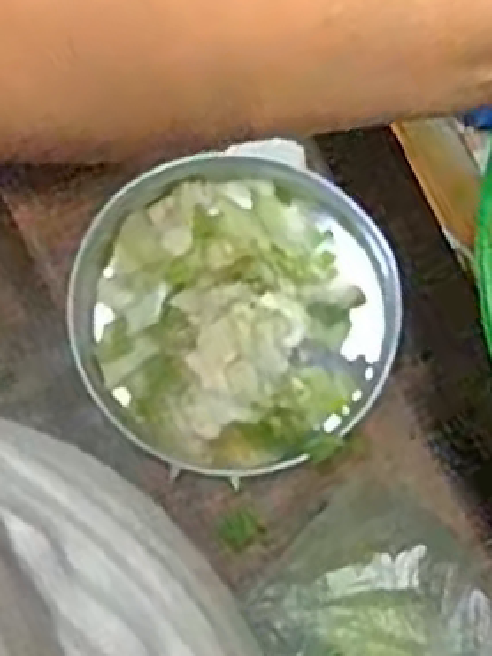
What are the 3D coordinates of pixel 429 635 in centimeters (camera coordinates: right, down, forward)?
(10.0, 16.8, 60.5)

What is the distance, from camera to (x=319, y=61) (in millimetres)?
311

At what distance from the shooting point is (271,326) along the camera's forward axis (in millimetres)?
791

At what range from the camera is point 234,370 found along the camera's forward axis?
779 mm

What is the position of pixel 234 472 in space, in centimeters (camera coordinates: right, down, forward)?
(-0.8, 10.4, 79.9)

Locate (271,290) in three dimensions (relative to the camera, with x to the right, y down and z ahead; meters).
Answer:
(0.020, -0.028, 0.818)

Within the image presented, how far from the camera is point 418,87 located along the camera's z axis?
32.6 cm

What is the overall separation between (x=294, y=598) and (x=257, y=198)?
352mm

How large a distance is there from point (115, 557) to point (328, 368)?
535 millimetres

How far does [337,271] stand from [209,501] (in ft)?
0.67

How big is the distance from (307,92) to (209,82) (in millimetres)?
30

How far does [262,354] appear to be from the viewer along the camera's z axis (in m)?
0.78

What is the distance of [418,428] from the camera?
855 millimetres

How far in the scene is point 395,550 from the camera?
2.072 feet

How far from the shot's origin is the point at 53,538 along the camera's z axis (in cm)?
28.7

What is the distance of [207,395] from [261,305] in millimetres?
75

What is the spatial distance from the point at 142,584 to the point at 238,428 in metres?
0.52

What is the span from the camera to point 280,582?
25.04 inches
